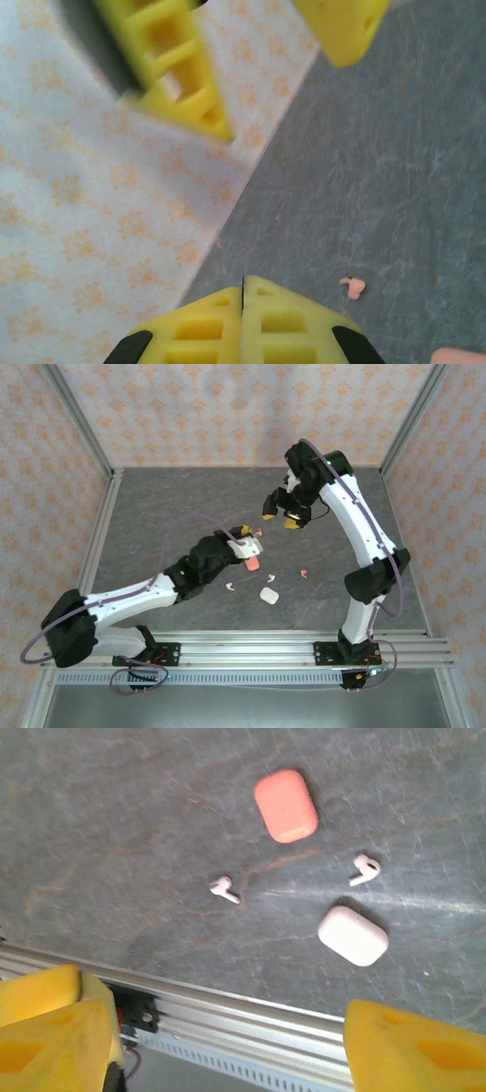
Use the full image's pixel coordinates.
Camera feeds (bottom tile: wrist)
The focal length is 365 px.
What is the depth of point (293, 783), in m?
0.30
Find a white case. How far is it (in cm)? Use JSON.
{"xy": [353, 934], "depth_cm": 32.9}
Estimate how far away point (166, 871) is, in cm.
42.2
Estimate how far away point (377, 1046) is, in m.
0.07
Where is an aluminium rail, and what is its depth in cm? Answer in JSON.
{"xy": [231, 1018], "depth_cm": 47.5}
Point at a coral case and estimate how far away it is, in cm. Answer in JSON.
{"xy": [286, 805], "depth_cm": 30.7}
